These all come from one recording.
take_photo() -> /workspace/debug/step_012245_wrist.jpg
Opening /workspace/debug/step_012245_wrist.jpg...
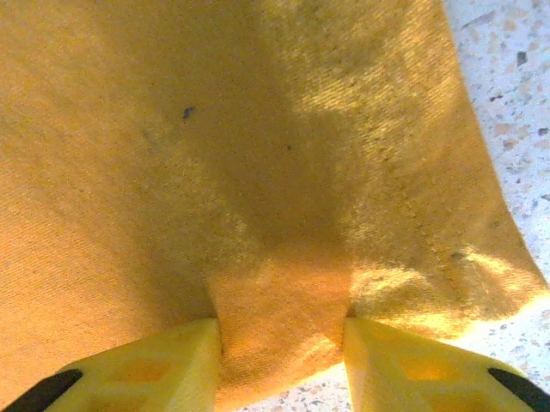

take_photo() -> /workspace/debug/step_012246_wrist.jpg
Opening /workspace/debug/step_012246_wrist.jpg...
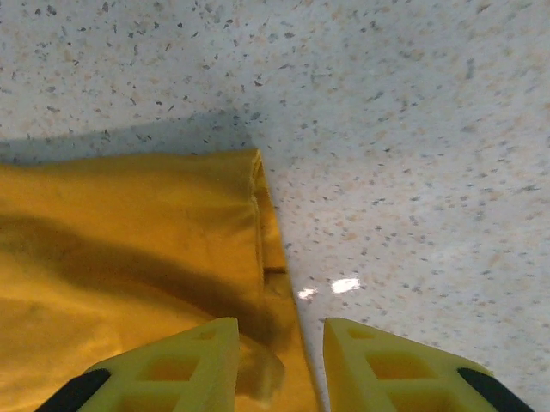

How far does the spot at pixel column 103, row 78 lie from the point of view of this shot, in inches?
5.1 in
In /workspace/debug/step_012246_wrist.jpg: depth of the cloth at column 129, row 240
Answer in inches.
5.4 in
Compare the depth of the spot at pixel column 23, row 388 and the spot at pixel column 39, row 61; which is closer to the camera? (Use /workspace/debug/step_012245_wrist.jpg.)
the spot at pixel column 39, row 61
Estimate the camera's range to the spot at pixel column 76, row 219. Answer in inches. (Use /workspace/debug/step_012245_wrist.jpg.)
3.1 in
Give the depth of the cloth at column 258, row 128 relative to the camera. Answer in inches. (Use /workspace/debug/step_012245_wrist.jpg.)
2.8 in
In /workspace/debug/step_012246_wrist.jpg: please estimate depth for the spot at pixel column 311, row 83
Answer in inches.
5.4 in
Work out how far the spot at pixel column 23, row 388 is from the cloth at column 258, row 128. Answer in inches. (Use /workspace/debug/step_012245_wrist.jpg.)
4.2 in
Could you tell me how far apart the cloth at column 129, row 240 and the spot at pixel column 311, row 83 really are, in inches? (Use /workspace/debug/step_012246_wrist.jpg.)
3.9 in
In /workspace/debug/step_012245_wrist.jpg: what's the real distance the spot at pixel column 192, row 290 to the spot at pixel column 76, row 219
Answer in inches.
1.3 in
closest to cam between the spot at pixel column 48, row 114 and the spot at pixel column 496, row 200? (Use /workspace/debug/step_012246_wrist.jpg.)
the spot at pixel column 48, row 114
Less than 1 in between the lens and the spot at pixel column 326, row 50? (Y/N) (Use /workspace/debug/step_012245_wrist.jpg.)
N
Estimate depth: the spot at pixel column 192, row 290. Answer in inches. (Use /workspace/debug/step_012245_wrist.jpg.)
3.3 in
